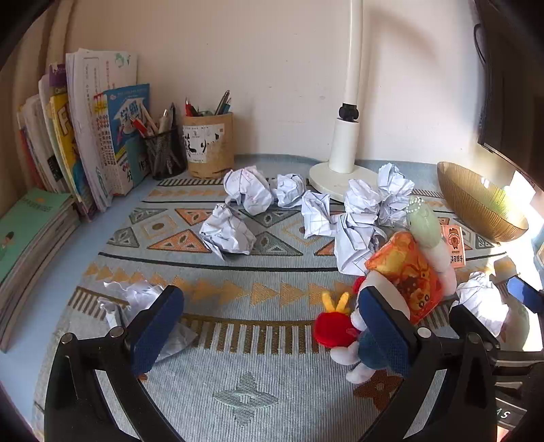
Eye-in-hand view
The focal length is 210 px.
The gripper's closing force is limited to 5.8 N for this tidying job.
camera to the patterned mat seen at (238, 367) longer than camera to the white desk lamp seen at (343, 163)?
no
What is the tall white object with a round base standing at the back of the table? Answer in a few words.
A desk lamp
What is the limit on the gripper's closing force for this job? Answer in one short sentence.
The gripper's closing force is limited to 5.8 N.
Find which of the flattened paper wad seen at (136, 306) and pixel (217, 118) lies farther from the camera. Tell me briefly.
Pixel (217, 118), I'd say.
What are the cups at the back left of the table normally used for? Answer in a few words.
Holding pens and pencils
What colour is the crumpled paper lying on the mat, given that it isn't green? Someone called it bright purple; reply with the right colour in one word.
White
